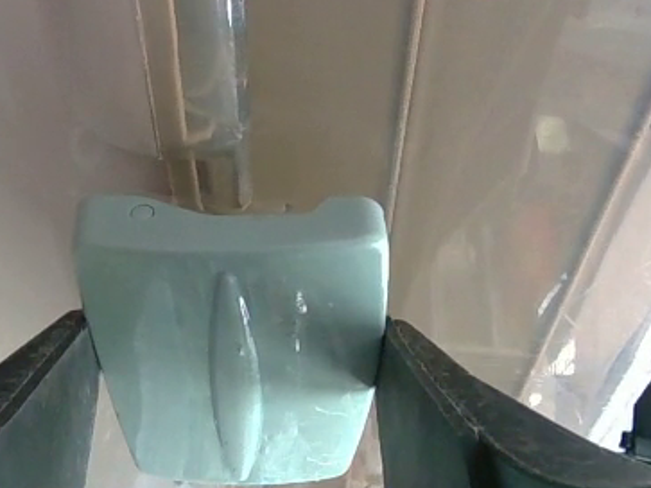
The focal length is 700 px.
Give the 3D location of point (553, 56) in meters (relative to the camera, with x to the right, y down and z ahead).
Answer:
(0.037, -0.031, 0.121)

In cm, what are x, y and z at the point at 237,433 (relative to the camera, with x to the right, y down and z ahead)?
(-1.7, 3.6, 13.1)

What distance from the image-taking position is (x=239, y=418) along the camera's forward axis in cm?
12.8

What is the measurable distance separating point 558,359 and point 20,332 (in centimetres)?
14.8

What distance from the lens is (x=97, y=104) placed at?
0.124 meters

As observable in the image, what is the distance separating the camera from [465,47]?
0.397 ft

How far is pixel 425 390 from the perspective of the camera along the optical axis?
0.103 metres

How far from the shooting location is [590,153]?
0.133m

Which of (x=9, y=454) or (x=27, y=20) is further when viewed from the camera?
(x=27, y=20)

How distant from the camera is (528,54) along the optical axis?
121mm

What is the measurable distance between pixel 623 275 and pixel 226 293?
0.088 meters

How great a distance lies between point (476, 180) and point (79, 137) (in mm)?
76

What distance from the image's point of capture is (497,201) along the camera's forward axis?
0.141 meters

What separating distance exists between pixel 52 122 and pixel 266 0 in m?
0.049

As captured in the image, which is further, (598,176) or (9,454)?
(598,176)

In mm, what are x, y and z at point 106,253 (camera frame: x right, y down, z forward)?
(-35, 2, 108)

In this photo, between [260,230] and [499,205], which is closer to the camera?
[260,230]

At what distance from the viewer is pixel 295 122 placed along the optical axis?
0.422ft

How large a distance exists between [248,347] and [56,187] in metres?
0.058

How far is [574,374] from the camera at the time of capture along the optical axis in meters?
0.179

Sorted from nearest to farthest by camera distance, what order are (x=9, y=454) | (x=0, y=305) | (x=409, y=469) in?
(x=9, y=454) < (x=409, y=469) < (x=0, y=305)

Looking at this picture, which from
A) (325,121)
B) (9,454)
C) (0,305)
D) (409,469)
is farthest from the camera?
(0,305)

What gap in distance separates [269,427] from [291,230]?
43mm
